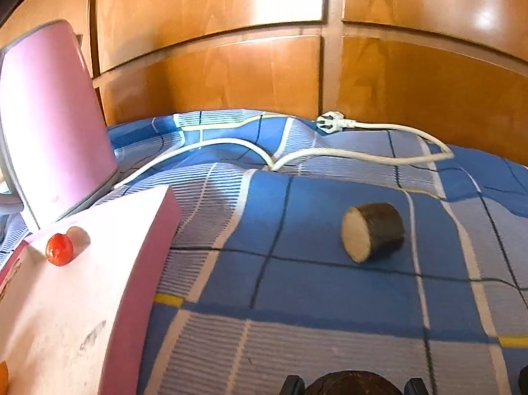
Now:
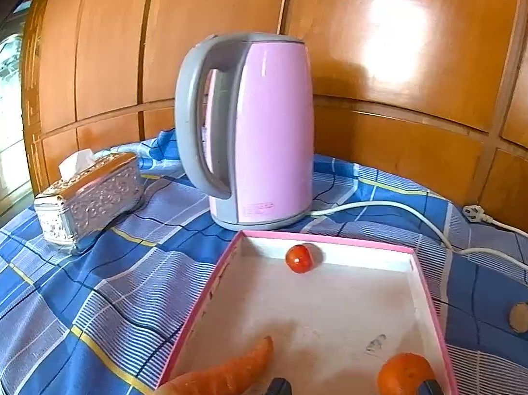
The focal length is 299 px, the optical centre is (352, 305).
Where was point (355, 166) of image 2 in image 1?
[175, 117]
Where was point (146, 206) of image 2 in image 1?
[1, 239]
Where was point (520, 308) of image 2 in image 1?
[350, 220]
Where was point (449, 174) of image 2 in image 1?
[287, 86]
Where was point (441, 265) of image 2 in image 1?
[235, 194]
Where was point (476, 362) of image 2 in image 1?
[241, 337]
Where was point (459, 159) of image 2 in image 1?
[294, 65]
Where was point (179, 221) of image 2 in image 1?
[14, 246]
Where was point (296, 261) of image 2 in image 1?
[51, 254]
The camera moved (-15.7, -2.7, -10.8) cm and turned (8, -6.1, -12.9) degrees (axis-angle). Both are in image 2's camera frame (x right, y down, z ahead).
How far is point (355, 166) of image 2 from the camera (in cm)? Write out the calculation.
Match in image 1: (175, 117)
Lens distortion: too large to triangulate
Estimated depth ≈ 46.3 cm
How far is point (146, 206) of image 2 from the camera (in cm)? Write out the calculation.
Match in image 1: (1, 239)
Lens distortion: too large to triangulate
Estimated depth ≈ 37.6 cm
